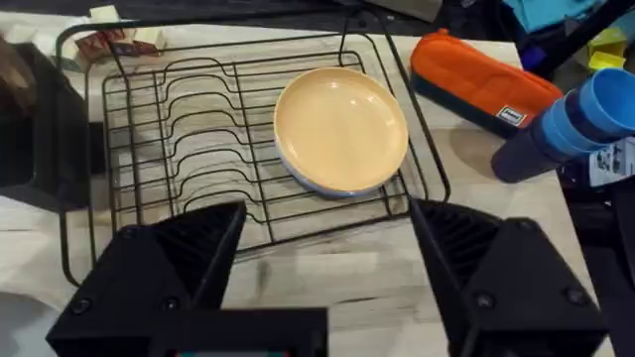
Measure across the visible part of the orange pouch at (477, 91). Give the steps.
Actual size ≈ 10.3 cm
Endpoints: (464, 118), (495, 58)
Apparent size = √((495 − 464)² + (118 − 58)²) = 68 px
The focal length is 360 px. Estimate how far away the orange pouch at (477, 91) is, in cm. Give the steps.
Depth = focal length × actual size / apparent size = 360 × 10.3 / 68 = 54.5 cm
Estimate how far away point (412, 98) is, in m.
0.466
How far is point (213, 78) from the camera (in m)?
0.528
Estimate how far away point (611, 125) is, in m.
0.375
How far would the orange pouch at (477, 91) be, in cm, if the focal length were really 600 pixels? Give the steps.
Depth = focal length × actual size / apparent size = 600 × 10.3 / 68 = 90.9 cm
